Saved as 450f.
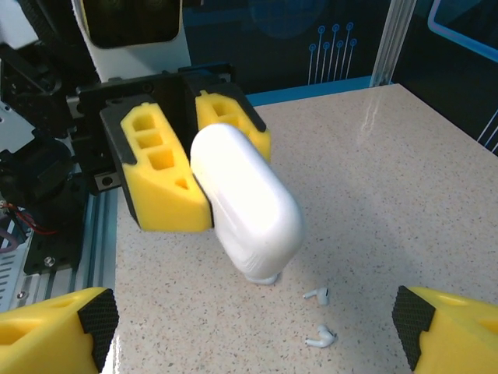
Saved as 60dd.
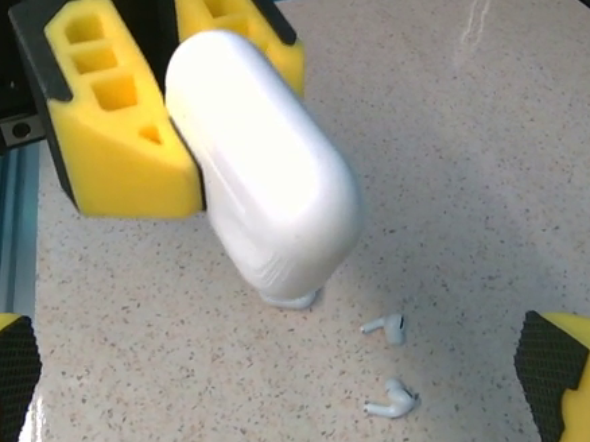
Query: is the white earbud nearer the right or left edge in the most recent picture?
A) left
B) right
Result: B)
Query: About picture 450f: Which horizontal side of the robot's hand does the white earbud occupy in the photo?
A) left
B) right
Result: B)
